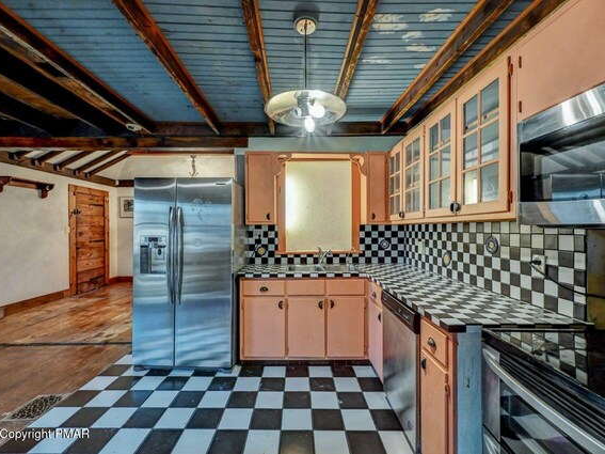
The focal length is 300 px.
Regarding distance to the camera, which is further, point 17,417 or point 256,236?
point 256,236

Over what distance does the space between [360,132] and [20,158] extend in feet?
16.3

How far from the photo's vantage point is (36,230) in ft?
16.1

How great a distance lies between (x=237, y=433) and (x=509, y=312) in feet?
5.67

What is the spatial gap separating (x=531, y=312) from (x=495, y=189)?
2.08 feet

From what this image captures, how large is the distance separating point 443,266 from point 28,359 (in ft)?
13.0

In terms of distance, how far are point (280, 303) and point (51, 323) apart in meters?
3.43

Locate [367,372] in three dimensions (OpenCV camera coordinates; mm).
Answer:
(570, 1277, 2689)

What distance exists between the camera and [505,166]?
1.40 m

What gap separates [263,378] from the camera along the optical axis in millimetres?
2592

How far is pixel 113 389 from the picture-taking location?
7.88ft

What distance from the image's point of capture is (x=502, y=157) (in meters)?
1.42

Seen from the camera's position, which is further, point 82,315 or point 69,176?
point 69,176

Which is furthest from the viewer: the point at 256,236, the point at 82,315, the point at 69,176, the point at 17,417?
the point at 69,176

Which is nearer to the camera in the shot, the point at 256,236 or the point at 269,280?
the point at 269,280

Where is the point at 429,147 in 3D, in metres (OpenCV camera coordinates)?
(0.92, -0.58, 2.24)

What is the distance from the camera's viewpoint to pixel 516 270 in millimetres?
1759

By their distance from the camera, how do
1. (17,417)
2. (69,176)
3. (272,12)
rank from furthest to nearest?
(69,176) > (17,417) > (272,12)

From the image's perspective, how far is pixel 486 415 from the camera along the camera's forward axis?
4.08 feet

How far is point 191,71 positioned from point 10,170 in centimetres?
418

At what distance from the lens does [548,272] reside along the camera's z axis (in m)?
1.54

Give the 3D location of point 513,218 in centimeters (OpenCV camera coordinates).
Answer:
(95, -4, 139)

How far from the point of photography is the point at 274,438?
6.12ft
